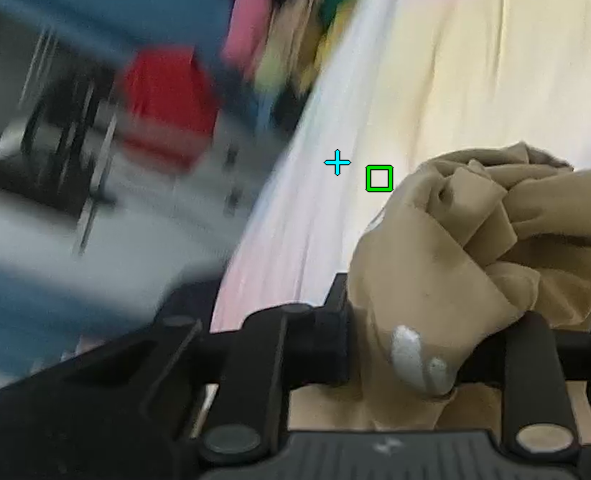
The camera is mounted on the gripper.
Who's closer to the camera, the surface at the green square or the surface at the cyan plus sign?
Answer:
the surface at the green square
